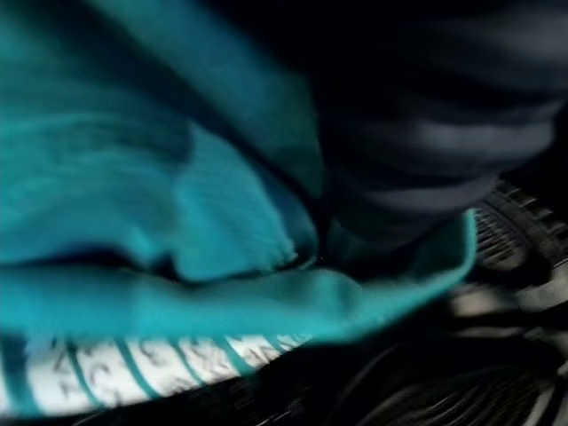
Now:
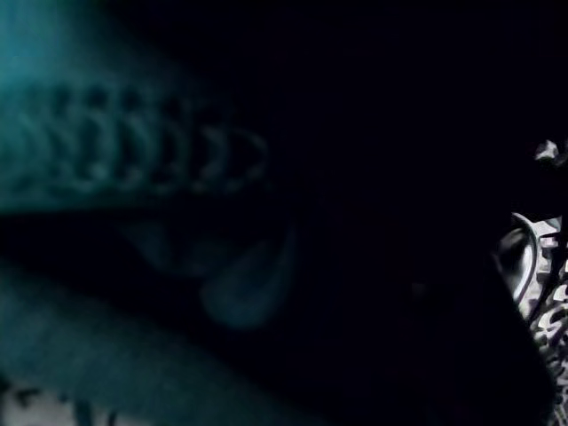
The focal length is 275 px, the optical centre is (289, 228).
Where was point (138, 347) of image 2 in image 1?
on the gripper
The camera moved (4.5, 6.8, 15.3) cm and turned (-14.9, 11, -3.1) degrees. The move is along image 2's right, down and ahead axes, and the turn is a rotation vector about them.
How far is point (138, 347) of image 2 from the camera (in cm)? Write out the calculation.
Same point in image 1: it moves with the camera, so can't triangulate
Depth ≈ 3.9 cm
